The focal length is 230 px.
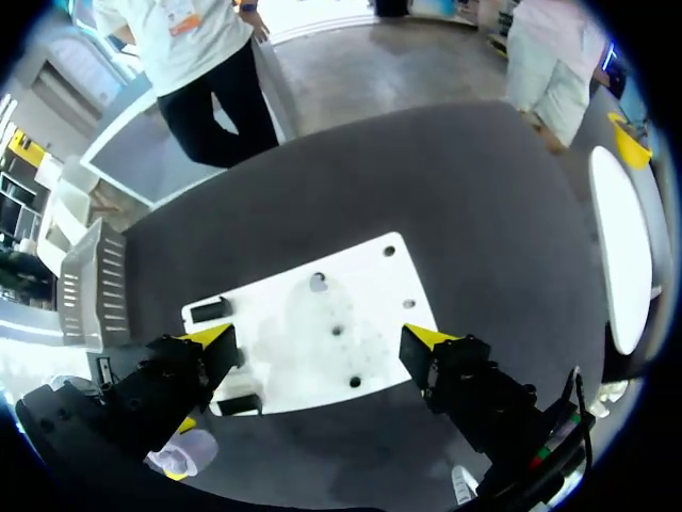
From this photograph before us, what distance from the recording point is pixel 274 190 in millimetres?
286

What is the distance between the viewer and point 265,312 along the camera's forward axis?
23.9cm

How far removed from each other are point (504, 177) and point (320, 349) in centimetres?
33.1

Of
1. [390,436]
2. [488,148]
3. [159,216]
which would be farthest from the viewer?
[159,216]

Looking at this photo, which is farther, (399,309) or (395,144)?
(395,144)

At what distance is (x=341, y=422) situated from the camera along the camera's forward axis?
198 millimetres

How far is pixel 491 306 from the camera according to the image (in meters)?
0.204

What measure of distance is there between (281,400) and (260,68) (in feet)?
3.072

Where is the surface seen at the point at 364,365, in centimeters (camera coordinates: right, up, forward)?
(3.9, -12.0, 20.9)

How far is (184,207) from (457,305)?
0.404 m

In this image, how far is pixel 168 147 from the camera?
1.339 meters

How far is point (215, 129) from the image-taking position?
66.1 cm

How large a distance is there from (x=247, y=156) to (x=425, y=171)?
2.515ft

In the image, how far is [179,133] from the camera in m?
0.578

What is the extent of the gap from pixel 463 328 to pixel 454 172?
194 mm

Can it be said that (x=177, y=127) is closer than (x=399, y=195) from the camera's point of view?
No

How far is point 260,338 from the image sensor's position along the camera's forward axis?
232mm

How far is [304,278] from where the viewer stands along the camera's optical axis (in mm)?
243

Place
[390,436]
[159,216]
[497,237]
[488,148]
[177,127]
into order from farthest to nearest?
[177,127]
[159,216]
[488,148]
[497,237]
[390,436]

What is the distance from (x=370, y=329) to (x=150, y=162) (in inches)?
69.10

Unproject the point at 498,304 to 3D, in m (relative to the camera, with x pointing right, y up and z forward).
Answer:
(0.199, -0.065, 0.202)

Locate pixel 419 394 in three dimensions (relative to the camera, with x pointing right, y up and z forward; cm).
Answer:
(10.0, -15.9, 19.5)
